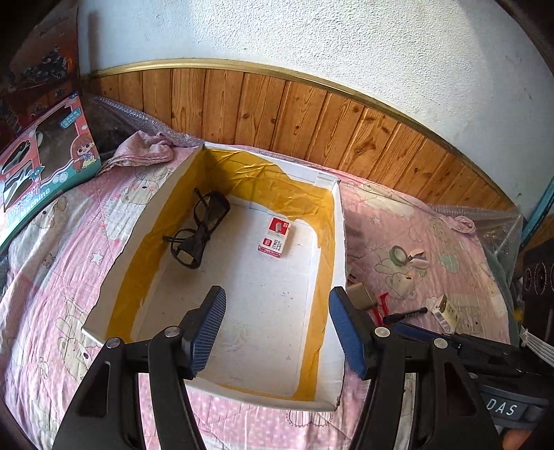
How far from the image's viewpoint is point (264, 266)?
12.94 inches

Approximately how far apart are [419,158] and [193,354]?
0.617m

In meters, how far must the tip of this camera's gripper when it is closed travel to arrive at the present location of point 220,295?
0.037

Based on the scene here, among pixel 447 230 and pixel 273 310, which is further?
pixel 447 230

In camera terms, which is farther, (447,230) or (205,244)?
(447,230)

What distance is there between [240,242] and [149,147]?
1.133ft

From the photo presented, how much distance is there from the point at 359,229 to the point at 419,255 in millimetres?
160

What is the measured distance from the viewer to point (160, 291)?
263 millimetres

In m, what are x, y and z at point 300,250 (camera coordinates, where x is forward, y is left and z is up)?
(0.364, -0.040, -0.026)

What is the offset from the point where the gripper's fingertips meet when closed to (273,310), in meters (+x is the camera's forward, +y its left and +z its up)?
(0.157, 0.004, -0.072)

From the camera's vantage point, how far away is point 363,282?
349 mm

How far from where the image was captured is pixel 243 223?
36.9cm

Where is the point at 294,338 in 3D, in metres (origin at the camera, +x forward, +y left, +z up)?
(0.268, -0.024, -0.142)

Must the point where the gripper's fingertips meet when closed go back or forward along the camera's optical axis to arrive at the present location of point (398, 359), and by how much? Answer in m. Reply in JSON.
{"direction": "back", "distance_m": 0.072}

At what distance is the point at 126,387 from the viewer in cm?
4.7

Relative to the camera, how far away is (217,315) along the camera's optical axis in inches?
3.99

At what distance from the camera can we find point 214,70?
350mm

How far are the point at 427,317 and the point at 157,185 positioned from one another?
618 millimetres

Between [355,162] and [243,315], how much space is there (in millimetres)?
450

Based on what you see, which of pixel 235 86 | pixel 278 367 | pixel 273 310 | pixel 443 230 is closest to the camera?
pixel 278 367

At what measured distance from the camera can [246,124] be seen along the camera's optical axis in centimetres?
45.6

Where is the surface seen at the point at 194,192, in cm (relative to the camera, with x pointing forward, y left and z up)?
(33.1, 13.7, 6.9)

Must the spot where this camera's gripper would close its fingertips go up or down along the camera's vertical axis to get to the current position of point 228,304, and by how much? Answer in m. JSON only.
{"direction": "down", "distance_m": 0.062}

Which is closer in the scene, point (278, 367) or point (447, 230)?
point (278, 367)

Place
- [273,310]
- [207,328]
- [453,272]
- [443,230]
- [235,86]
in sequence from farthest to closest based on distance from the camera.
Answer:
[443,230] > [453,272] > [235,86] > [273,310] > [207,328]

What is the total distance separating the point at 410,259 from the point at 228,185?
40.4cm

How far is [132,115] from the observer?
0.403m
